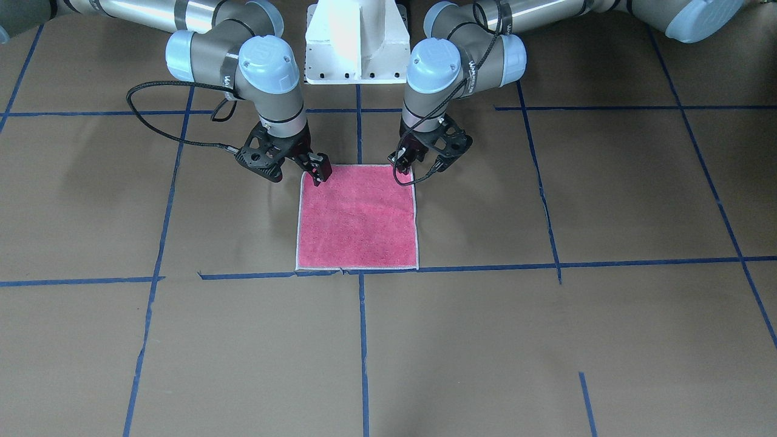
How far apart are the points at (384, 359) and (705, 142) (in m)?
0.916
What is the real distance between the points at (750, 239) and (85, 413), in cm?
132.6
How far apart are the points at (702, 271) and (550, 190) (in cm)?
34.0
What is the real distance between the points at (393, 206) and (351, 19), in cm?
43.1
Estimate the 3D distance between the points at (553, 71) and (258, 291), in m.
0.882
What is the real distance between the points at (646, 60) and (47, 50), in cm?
150.8
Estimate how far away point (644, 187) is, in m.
0.942
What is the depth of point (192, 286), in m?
0.808
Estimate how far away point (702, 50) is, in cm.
112.9
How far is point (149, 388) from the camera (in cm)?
73.1
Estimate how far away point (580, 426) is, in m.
0.728
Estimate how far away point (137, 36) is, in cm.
106.2
